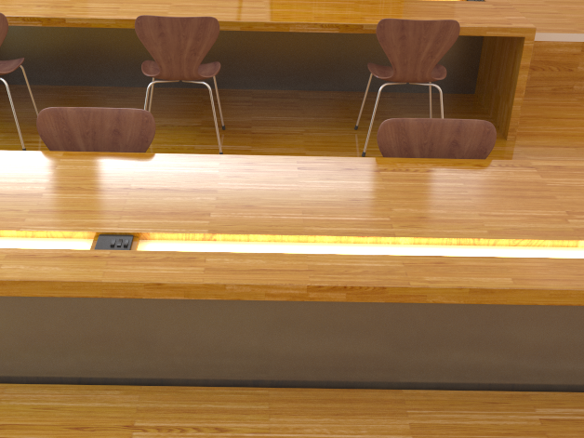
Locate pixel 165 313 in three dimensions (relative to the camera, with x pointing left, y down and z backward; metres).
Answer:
(0.31, 0.23, -2.01)

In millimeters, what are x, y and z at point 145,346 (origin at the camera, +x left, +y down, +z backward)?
(366, 319, -2048)

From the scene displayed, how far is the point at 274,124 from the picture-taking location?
4.50 metres

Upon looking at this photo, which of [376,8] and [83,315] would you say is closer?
[83,315]

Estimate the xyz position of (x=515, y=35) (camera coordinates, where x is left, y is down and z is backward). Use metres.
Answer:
(-1.11, -0.91, -4.15)

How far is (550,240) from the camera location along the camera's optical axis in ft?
7.26

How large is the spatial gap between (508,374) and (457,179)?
2.15 feet

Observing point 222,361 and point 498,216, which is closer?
point 222,361

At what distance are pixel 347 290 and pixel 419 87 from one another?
3.26 metres

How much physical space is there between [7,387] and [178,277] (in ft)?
1.76

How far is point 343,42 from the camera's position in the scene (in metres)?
4.87

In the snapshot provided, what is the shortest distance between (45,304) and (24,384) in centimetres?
25

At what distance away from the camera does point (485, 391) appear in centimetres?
213

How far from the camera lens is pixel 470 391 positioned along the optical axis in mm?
2132

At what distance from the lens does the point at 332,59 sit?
4.92 meters

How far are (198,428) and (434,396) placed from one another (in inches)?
23.8

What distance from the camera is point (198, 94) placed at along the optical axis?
487 cm

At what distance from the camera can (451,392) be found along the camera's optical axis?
2.12m

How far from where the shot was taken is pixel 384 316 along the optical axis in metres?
2.03

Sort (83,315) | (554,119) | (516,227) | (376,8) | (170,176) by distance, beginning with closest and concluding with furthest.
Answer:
(83,315), (516,227), (170,176), (376,8), (554,119)

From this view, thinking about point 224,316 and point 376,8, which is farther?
point 376,8

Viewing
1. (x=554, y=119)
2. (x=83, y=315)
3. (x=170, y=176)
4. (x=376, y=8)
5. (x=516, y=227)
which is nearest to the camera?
(x=83, y=315)

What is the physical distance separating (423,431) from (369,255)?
45 cm
